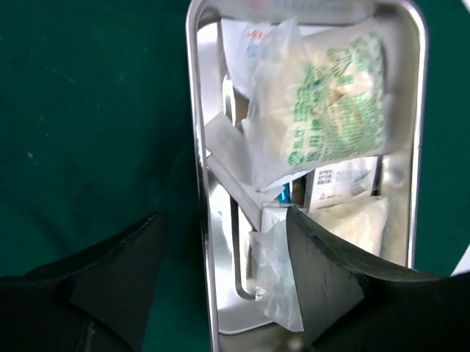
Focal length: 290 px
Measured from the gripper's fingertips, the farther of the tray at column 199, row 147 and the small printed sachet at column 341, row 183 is the small printed sachet.
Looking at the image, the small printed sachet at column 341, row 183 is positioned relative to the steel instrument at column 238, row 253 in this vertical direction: up.
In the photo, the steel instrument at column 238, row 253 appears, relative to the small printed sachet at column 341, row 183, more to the left.
